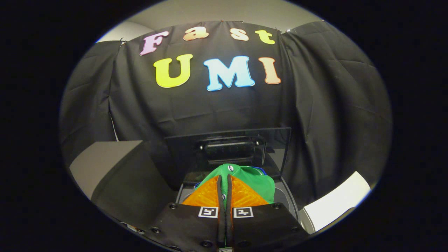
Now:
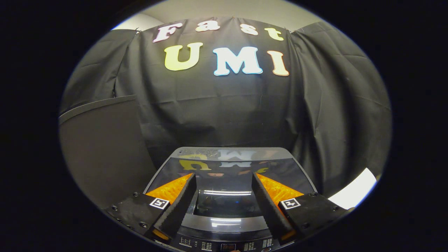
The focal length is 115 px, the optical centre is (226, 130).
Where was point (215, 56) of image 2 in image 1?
[207, 69]
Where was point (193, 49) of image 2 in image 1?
[183, 62]
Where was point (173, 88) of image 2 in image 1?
[169, 106]
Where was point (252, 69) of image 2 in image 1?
[245, 82]
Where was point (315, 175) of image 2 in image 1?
[307, 176]
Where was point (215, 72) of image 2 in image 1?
[208, 88]
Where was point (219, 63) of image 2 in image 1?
[211, 77]
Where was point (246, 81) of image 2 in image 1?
[239, 94]
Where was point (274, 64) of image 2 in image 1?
[266, 73]
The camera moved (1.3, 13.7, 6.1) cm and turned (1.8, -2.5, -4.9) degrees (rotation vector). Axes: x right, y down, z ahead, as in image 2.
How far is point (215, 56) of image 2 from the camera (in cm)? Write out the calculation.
Same point in image 1: (207, 69)
Lens distortion: too large to triangulate
Estimated depth ~ 66.5 cm
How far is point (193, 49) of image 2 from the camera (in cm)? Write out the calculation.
Same point in image 1: (183, 62)
Lens distortion: too large to triangulate
Estimated depth ~ 62.9 cm
